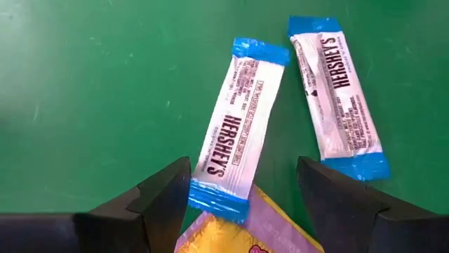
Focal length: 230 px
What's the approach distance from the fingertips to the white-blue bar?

0.7 cm

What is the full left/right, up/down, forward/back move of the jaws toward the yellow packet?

left: 0.4 cm / down: 2.5 cm / back: 1.7 cm

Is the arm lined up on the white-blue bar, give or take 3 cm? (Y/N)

Y

